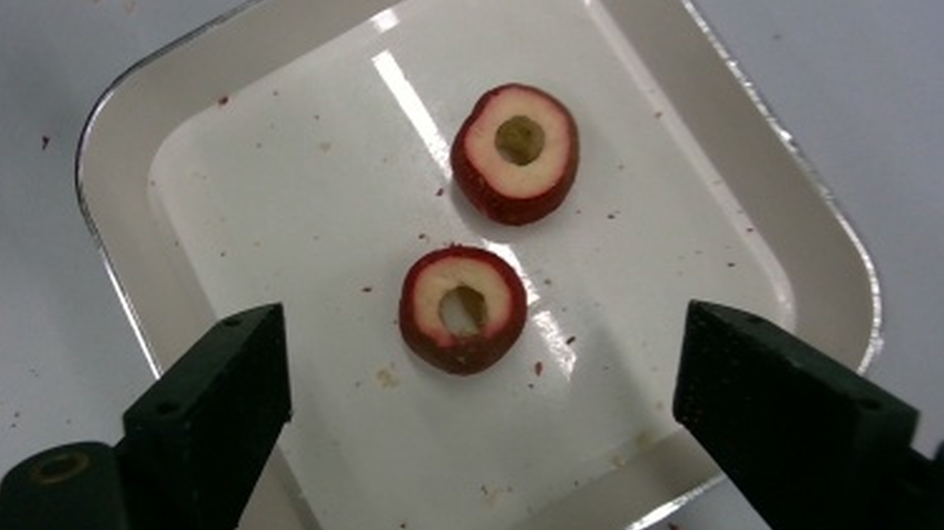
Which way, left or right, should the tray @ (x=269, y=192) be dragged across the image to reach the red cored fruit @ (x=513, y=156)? right
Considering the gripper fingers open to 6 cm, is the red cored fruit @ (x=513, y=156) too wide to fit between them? Nope
